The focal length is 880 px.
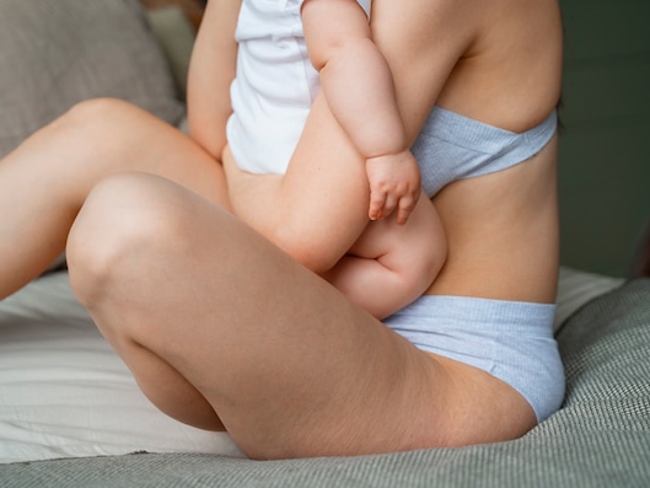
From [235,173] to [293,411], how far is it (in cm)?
37

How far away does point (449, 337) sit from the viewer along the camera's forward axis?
1.07 m

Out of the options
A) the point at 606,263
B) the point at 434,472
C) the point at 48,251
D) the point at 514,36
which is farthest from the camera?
the point at 606,263

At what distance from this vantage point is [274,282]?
85 centimetres

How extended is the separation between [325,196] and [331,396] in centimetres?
21

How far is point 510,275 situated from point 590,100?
2.24 m

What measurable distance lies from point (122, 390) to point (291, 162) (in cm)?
39

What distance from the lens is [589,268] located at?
129 inches

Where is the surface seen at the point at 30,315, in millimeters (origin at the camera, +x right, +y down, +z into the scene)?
(-465, 112, 1396)

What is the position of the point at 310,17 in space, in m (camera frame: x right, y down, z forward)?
(-0.02, -0.24, 0.93)

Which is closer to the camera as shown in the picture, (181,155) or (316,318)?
(316,318)

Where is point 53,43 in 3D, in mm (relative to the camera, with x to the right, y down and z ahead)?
(-535, -395, 1746)

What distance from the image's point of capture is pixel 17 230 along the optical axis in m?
1.15

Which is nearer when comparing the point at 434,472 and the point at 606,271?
the point at 434,472

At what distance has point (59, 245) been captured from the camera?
3.95 ft

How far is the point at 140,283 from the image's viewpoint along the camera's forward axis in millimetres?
806

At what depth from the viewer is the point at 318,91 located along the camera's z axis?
1006 millimetres

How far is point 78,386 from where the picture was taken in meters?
1.12

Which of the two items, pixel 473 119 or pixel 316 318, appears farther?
pixel 473 119

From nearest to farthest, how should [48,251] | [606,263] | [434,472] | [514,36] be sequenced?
[434,472] < [514,36] < [48,251] < [606,263]

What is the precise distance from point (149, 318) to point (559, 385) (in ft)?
1.79

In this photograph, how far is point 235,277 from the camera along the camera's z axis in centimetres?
83

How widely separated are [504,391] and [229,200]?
439mm
